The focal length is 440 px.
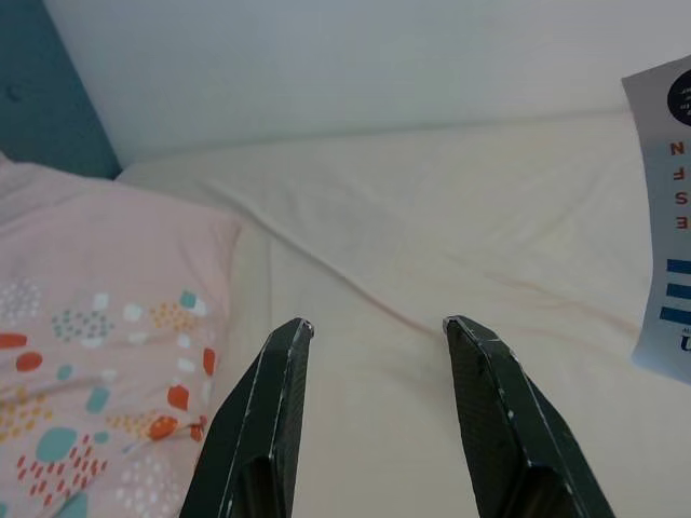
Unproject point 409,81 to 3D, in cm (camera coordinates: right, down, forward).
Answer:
(14.4, -39.8, 96.4)

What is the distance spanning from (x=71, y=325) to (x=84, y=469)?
15.8 cm

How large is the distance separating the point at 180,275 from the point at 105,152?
53.0cm

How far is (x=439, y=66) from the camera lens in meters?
0.949

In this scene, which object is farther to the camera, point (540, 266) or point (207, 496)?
point (540, 266)

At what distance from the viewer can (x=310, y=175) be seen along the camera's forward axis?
905 millimetres

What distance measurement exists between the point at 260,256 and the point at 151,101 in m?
0.485

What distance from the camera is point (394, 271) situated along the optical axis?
0.686 m

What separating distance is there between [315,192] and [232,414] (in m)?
0.803

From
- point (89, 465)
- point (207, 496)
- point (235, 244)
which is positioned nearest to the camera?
point (207, 496)

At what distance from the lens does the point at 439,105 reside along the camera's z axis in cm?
100.7

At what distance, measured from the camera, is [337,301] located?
64.8 centimetres

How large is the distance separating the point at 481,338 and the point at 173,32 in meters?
0.983

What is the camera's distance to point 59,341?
1.478ft

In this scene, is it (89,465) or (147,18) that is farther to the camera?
(147,18)

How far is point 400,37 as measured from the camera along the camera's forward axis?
903 millimetres

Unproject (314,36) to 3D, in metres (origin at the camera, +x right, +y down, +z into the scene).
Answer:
(-0.061, -0.461, 0.889)

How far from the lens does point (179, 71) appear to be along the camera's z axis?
2.997 ft

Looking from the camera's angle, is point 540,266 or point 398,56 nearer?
point 540,266

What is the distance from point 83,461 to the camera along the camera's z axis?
0.387 metres

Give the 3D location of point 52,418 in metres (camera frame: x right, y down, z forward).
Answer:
(-0.267, 0.144, 0.400)

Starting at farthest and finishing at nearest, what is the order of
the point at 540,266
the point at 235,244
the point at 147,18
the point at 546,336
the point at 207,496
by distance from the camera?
the point at 147,18
the point at 235,244
the point at 540,266
the point at 546,336
the point at 207,496

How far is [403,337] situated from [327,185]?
399mm
